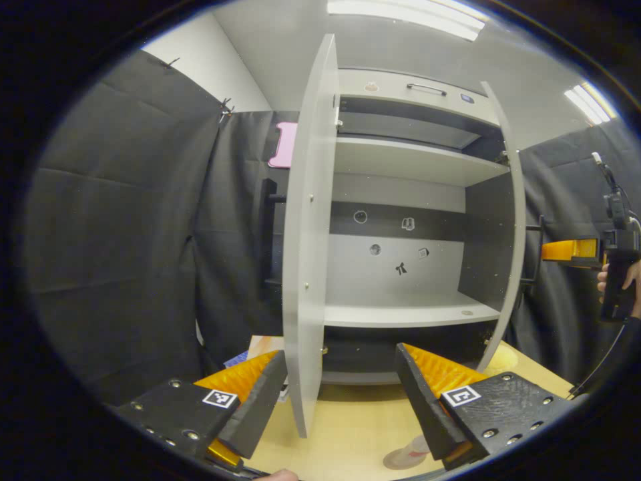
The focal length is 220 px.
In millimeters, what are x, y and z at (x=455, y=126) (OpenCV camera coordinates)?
(385, -381, 443)

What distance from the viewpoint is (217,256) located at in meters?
0.85

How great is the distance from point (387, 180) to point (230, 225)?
2.181 ft

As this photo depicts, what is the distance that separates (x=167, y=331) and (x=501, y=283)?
113.6cm

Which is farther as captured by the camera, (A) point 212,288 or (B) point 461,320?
(A) point 212,288

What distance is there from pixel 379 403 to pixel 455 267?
1.869ft

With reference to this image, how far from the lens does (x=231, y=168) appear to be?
895 millimetres

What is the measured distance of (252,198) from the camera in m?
0.90

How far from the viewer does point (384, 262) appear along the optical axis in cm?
66.8

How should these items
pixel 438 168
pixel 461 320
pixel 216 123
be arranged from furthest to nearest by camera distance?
pixel 216 123, pixel 438 168, pixel 461 320

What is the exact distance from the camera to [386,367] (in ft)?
1.59

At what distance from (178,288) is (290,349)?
0.77 metres

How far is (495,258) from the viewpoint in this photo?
0.44 m

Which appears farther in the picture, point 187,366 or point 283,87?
point 283,87

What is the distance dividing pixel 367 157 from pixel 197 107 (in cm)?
92.2

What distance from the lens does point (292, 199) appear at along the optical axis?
0.17m

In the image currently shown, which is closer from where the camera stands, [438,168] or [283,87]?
[438,168]

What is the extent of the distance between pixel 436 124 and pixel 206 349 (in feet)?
4.65

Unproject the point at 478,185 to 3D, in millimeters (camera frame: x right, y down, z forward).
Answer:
(511, -209, 536)

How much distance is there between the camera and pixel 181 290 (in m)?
0.71

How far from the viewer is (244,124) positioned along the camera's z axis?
92.4cm

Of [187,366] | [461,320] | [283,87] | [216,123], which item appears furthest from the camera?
[283,87]

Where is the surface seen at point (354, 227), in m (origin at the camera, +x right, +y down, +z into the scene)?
(0.109, -0.047, 0.673)
